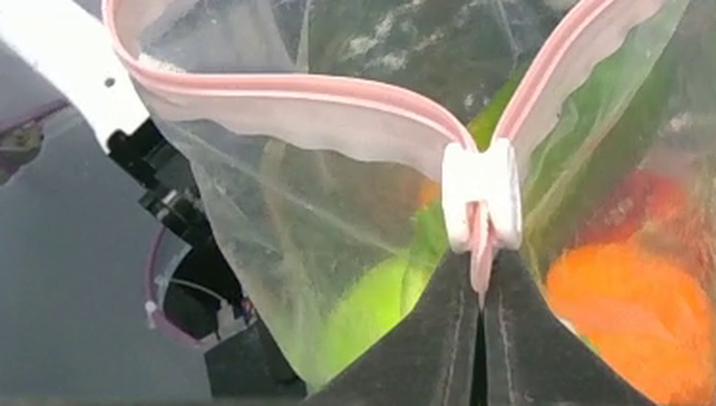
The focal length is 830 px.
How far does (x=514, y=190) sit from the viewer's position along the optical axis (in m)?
0.123

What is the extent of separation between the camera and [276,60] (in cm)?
21.5

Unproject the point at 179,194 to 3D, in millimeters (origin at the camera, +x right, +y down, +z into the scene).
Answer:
(-93, -5, 465)

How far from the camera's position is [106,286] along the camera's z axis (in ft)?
2.156

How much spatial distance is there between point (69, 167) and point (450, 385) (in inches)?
28.64

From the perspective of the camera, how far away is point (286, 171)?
0.159 meters

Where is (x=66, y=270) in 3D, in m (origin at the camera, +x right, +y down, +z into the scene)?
(-0.222, 0.051, 0.689)

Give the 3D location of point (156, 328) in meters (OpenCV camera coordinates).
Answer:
(-0.136, 0.086, 0.609)

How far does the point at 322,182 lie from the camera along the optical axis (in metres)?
0.156

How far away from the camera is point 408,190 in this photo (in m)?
0.143

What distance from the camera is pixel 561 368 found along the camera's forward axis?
9.0 centimetres

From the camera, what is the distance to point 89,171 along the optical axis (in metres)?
0.748

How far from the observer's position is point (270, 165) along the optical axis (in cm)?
15.9

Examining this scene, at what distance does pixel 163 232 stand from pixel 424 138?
1.804 feet
